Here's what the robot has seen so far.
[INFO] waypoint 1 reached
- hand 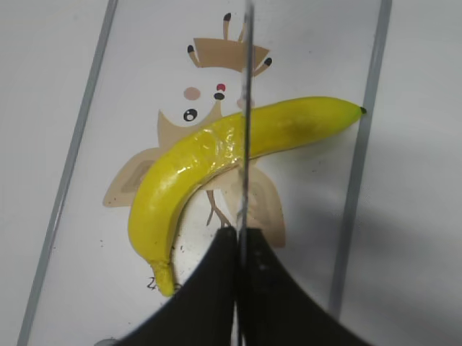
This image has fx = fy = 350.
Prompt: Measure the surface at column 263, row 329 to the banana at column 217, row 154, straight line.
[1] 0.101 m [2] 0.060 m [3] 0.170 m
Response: [3]

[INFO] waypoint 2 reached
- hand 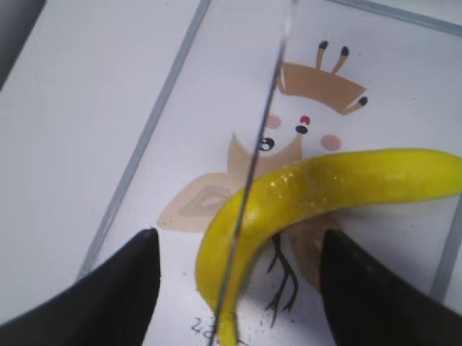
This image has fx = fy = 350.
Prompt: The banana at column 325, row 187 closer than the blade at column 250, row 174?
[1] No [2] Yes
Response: [2]

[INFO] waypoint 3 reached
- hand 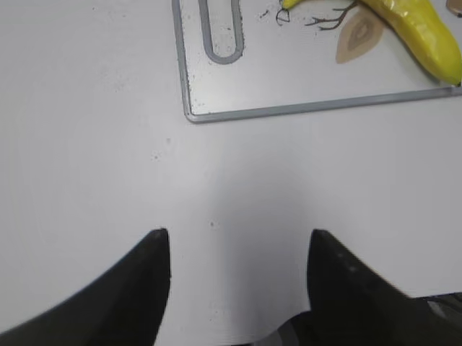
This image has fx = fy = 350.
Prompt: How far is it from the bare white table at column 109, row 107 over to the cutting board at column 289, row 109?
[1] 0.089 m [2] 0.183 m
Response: [2]

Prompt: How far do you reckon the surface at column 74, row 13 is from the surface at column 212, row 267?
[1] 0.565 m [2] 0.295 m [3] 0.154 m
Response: [2]

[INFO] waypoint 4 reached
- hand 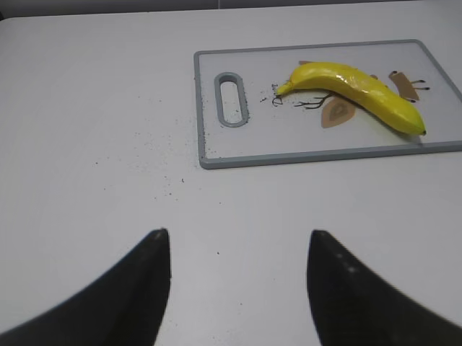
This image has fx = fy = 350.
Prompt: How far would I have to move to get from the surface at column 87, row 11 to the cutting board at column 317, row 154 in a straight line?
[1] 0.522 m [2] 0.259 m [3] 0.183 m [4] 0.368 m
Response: [1]

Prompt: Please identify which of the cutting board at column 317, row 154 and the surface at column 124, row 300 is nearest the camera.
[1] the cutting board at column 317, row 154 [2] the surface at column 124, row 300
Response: [2]

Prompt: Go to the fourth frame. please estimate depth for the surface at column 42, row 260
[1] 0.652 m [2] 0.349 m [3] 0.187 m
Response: [2]

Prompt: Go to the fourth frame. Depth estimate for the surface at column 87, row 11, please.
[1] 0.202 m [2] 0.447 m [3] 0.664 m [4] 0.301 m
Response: [3]

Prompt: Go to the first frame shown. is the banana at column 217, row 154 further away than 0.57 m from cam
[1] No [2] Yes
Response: [1]

